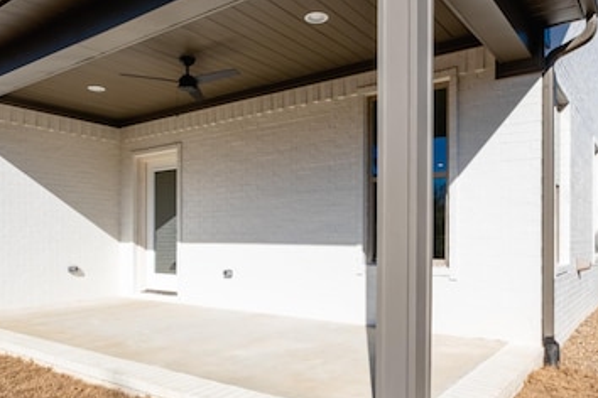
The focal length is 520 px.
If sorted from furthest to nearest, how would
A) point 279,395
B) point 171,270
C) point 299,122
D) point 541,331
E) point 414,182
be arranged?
point 171,270 > point 299,122 > point 541,331 > point 279,395 > point 414,182

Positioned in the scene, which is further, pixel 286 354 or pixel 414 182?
pixel 286 354

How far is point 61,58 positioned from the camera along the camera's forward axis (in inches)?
183

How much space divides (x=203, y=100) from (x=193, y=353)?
12.5 ft

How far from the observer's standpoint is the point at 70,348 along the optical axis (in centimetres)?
437

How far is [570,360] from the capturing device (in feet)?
15.6

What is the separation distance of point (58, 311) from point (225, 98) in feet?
11.3

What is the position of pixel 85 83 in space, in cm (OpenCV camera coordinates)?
(-254, -135, 633)

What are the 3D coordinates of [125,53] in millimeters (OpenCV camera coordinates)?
(-1719, -1429, 5326)

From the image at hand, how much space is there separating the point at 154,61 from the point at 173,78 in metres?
0.58

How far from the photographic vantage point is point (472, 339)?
4695mm

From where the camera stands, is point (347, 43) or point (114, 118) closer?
point (347, 43)

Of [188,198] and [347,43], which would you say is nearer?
[347,43]

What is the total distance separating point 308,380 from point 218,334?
1.77 meters

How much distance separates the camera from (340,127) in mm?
5923

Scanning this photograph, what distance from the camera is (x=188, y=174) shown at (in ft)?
23.6

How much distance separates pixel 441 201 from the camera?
517 cm

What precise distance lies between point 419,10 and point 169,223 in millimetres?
5877

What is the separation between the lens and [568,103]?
19.0 feet

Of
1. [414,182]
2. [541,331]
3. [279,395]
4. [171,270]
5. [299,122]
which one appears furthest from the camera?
[171,270]

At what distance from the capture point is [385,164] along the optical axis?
255cm

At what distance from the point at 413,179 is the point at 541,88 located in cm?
286

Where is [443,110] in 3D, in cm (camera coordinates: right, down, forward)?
(144, -87, 532)
